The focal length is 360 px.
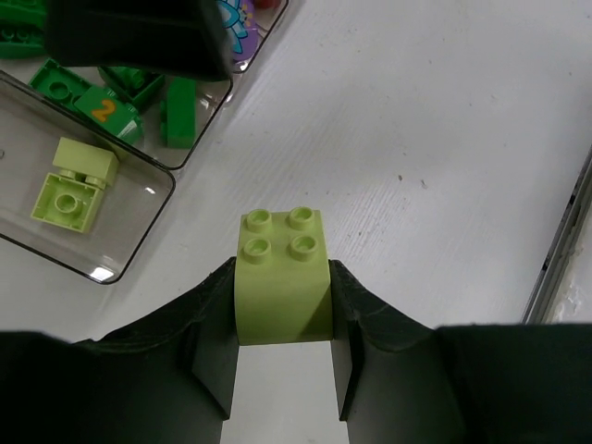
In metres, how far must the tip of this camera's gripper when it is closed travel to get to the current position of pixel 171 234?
0.160

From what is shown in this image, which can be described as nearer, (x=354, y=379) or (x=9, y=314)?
(x=354, y=379)

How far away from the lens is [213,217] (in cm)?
29.1

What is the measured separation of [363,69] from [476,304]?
264mm

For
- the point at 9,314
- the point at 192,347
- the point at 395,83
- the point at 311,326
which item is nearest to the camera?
the point at 192,347

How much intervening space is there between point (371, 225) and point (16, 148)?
0.930 feet

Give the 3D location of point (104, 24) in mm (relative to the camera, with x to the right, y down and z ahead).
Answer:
(-72, -75, 132)

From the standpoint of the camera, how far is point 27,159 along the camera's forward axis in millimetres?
250

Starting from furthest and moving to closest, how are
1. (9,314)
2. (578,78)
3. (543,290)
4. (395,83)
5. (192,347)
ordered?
(578,78)
(543,290)
(395,83)
(9,314)
(192,347)

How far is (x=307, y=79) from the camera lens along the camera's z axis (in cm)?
32.5

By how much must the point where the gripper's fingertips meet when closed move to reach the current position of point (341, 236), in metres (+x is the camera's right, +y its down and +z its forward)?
(0.045, -0.008, 0.178)

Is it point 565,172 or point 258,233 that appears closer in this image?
point 258,233

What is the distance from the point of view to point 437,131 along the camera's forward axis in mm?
370

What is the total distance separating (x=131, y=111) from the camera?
235 mm

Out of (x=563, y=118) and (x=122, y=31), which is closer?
(x=122, y=31)

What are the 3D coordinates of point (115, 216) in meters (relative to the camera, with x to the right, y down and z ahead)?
(-0.136, -0.008, 0.266)

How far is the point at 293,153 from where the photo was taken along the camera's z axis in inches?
12.47

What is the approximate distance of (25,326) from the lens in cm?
24.4

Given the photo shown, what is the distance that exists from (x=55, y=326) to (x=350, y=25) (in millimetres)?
355

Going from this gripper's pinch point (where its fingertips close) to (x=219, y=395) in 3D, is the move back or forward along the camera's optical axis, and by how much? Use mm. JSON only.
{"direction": "back", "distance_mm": 51}

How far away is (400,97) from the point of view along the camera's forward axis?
0.358 metres

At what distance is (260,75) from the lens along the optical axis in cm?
31.1

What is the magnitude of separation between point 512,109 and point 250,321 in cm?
42.4

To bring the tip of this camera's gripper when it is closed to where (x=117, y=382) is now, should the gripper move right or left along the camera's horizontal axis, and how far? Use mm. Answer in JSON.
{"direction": "left", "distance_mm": 19}

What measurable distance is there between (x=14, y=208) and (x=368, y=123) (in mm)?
292

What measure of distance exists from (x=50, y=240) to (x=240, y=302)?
0.207 m

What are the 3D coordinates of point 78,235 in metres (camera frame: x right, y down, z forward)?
(-0.158, 0.006, 0.258)
